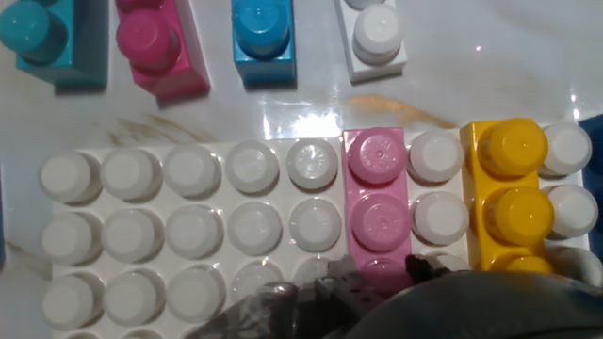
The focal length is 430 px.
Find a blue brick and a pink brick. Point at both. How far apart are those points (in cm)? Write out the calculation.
Blue brick: at (264, 38), depth ~ 20.6 cm
Pink brick: at (378, 203), depth ~ 20.7 cm
Difference in the image plane ~ 9.7 cm
Depth difference = 20.7 - 20.6 = 0.1 cm
Distance = sqrt(difference in the image plane**2 + depth difference**2) = sqrt(9.7**2 + 0.1**2) = 9.7 cm
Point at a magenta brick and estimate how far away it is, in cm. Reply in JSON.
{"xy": [157, 47], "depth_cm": 20.7}
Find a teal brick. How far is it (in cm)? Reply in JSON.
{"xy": [42, 38], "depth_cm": 21.0}
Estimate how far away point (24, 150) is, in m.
0.260
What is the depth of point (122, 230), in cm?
21.5
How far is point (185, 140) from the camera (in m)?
0.258
